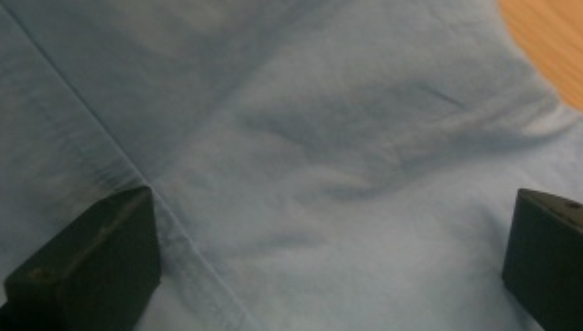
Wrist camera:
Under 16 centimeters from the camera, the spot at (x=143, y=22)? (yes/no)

Yes.

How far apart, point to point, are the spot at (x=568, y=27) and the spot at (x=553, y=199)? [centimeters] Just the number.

9.0

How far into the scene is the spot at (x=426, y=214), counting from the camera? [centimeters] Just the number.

9.5

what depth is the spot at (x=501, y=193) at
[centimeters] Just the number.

9.7

